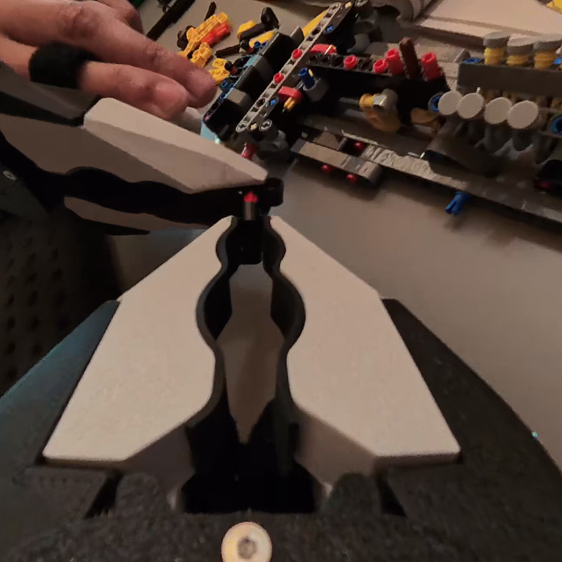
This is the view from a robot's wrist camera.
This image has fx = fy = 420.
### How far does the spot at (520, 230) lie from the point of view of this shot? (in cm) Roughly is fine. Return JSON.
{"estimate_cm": 15}

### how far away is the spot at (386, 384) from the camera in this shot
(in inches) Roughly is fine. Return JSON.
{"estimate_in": 3}

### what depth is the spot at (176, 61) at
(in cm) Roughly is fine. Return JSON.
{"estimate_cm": 16}

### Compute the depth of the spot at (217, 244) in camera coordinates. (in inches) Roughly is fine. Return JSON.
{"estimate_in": 5}

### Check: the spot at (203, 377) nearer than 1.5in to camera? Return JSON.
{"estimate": false}

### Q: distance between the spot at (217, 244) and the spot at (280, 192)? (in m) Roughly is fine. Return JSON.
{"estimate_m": 0.04}

